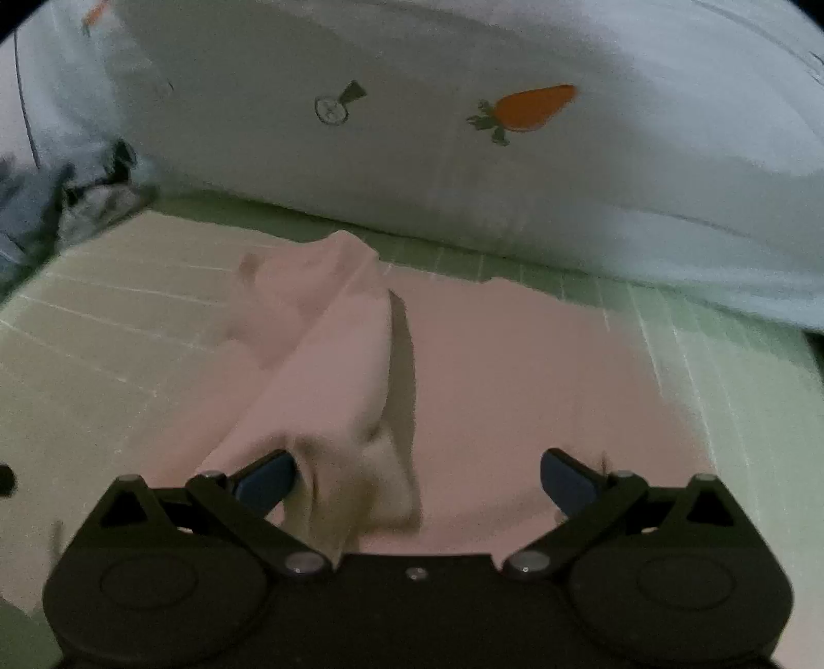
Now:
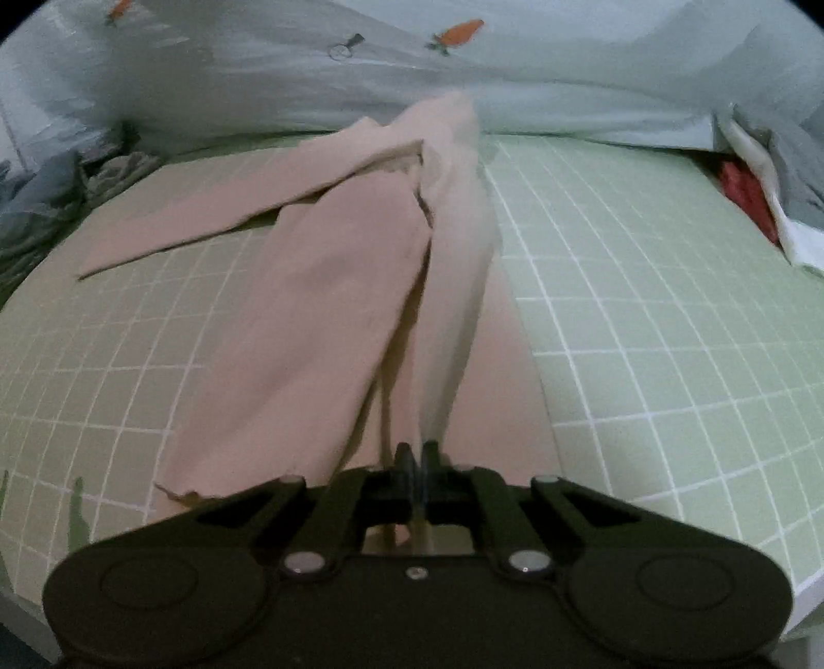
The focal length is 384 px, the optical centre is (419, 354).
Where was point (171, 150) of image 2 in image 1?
[164, 187]
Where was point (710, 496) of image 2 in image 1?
out of view
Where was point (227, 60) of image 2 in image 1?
[192, 102]
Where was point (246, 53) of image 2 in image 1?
[212, 95]
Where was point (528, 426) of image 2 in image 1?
out of view
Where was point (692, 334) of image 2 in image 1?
out of view
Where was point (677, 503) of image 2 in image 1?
out of view
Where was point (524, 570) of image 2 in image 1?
on the gripper
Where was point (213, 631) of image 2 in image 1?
on the gripper
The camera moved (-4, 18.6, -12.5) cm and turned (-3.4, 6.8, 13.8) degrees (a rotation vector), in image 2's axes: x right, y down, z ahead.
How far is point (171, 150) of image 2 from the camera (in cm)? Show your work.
Match in image 1: (164, 187)
Lens distortion: too large to triangulate
Depth by eye ≈ 47.5 cm
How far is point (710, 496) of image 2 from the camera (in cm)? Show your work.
Match in image 1: out of view, so can't triangulate
Depth by eye ≈ 14.5 cm
